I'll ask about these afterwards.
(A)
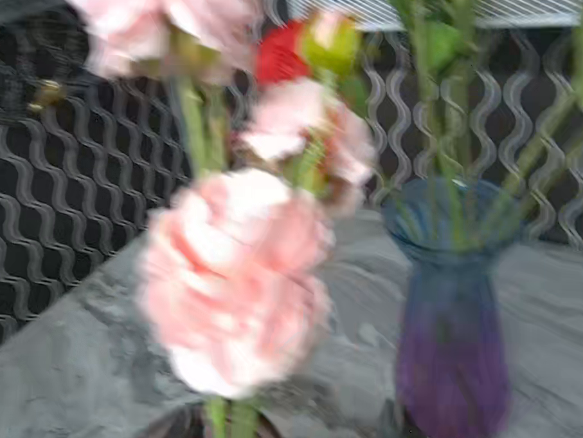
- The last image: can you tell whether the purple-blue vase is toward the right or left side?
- right
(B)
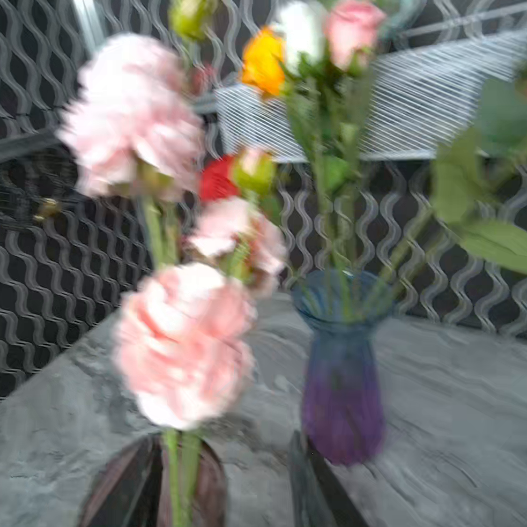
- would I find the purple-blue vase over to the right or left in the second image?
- right
